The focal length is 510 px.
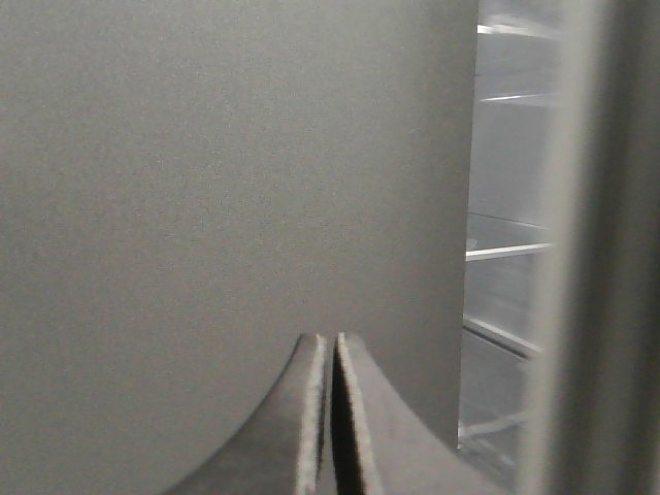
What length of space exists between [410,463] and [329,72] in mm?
408

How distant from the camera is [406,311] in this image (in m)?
0.516

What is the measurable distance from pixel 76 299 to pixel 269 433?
35.7 cm

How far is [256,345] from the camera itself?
45.0 centimetres

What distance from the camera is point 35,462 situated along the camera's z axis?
1.269 ft

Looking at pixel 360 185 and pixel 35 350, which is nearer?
pixel 35 350

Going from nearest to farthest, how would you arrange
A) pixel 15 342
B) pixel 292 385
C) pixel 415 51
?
pixel 292 385, pixel 15 342, pixel 415 51

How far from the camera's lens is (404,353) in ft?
1.714

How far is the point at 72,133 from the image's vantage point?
36.6cm

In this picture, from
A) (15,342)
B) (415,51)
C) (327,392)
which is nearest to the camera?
(327,392)

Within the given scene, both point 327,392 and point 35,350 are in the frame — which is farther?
point 35,350

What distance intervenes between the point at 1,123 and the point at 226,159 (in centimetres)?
15.5

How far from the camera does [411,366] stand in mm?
528

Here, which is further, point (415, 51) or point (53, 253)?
point (415, 51)

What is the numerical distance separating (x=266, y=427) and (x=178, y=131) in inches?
14.07

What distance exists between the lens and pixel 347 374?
0.092 metres

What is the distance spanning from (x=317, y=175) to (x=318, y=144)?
0.027 m

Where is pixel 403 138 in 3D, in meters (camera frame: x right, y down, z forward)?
(0.069, -0.083, 0.477)

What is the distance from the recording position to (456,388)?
21.95 inches

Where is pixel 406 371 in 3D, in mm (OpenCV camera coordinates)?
(79, 149, 526)

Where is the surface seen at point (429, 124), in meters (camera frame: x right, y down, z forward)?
(0.094, -0.098, 0.485)

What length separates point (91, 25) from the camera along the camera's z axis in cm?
36.3

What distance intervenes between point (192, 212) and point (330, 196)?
12.3 centimetres
